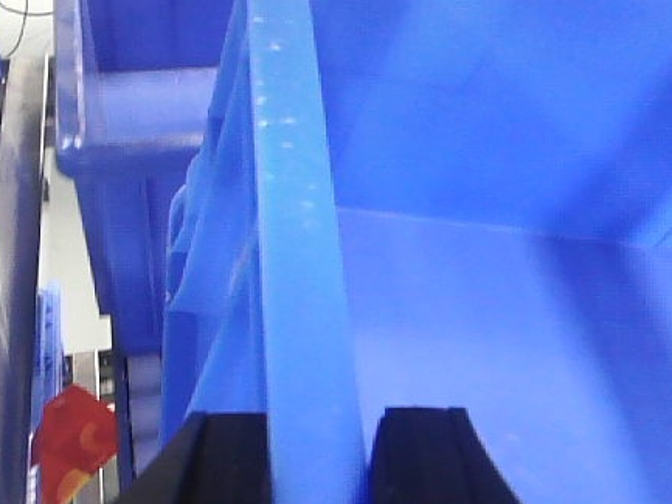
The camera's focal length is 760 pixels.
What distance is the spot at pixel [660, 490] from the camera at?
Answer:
Maybe 33.5 cm.
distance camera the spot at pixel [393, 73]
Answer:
29.2 cm or so.
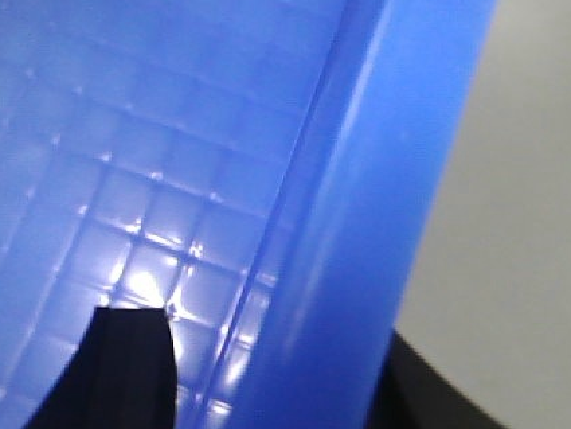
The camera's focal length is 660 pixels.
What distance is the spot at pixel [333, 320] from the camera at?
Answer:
Maybe 8.7 cm.
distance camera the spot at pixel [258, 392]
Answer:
8.4 cm or so.
